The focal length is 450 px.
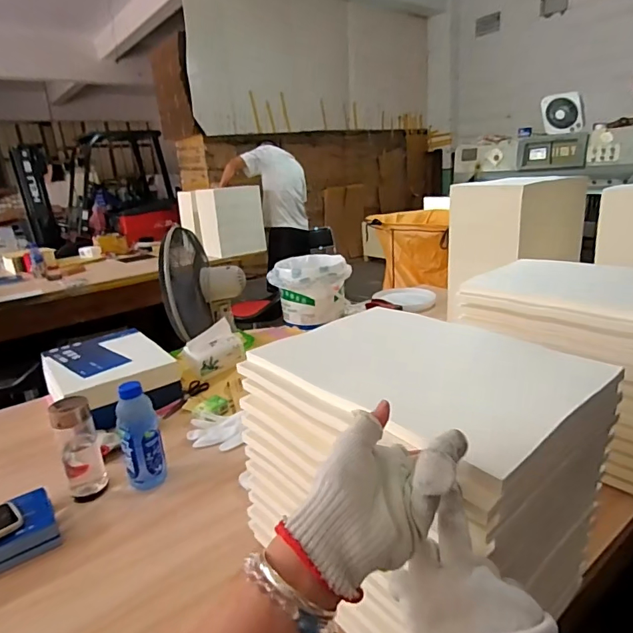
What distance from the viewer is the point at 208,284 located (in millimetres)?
1548

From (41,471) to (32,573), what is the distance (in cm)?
34.0

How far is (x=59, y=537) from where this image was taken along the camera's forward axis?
2.417 feet

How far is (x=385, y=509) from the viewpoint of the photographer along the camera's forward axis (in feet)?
1.00

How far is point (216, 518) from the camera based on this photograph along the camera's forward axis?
754 millimetres

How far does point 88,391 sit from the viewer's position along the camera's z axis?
1008 mm

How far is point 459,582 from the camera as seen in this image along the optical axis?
0.30 meters

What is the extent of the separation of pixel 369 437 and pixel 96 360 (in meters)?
1.02

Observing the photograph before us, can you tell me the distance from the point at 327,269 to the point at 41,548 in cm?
100.5

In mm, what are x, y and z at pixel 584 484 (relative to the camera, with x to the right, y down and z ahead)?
(298, 186, 505)

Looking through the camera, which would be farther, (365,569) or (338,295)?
(338,295)

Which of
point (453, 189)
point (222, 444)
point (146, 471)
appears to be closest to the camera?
point (146, 471)

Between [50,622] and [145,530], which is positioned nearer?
[50,622]

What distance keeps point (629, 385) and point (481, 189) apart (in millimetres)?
832

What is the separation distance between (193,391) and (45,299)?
150.6cm

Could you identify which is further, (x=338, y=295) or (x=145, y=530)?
(x=338, y=295)

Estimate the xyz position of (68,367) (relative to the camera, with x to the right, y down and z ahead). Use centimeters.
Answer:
(-61.1, 12.4, 112.7)

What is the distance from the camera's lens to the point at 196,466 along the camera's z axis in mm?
905

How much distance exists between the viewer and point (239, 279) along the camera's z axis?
156.4 cm

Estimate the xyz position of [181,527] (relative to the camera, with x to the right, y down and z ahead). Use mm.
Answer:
(-219, 340, 744)

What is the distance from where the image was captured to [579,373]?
51.2 centimetres

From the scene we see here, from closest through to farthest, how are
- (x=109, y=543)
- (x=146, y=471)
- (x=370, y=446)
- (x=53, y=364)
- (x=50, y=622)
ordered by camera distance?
(x=370, y=446), (x=50, y=622), (x=109, y=543), (x=146, y=471), (x=53, y=364)

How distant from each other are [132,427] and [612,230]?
1166 millimetres
